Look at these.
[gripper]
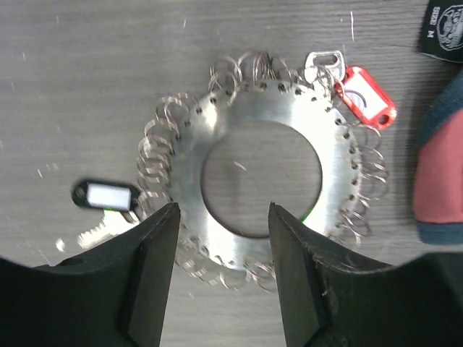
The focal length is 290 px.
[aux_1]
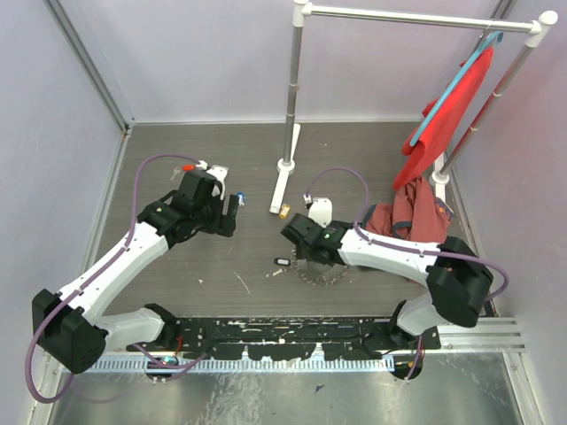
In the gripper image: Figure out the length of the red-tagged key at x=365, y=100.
4.6cm.
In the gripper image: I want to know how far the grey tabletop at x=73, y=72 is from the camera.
18.5cm.
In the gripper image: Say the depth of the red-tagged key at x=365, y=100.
18.5cm.
